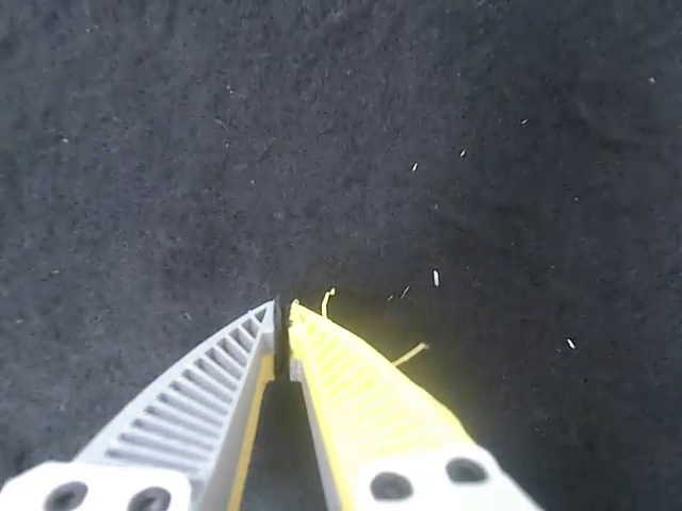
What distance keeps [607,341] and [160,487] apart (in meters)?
0.125

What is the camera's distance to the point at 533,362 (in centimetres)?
13.7

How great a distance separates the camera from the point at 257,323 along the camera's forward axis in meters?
0.116

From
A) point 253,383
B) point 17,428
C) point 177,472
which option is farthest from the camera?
point 17,428

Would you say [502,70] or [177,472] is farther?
[502,70]

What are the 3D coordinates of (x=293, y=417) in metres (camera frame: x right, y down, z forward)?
(-0.010, 0.046, 0.132)

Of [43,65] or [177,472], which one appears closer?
[177,472]

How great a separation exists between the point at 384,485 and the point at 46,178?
11.4 cm

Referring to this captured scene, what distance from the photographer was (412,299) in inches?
5.36

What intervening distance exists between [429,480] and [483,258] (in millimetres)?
80

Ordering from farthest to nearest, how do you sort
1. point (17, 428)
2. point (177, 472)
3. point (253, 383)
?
point (17, 428)
point (253, 383)
point (177, 472)

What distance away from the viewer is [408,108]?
0.446ft

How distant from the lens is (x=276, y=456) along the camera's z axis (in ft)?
0.431

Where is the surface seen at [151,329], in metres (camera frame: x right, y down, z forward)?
(-0.047, 0.022, 0.130)

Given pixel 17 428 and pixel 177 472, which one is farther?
pixel 17 428

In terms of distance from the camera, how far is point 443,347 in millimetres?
136

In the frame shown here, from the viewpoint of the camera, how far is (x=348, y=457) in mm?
80

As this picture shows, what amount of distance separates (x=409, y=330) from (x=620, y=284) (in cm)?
6.3

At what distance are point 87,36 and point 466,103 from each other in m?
0.105

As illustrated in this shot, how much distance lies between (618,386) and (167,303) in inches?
5.02

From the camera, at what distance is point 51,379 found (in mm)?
128

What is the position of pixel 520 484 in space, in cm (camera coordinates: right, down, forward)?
(5.3, 6.5, 13.4)

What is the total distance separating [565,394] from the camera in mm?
137
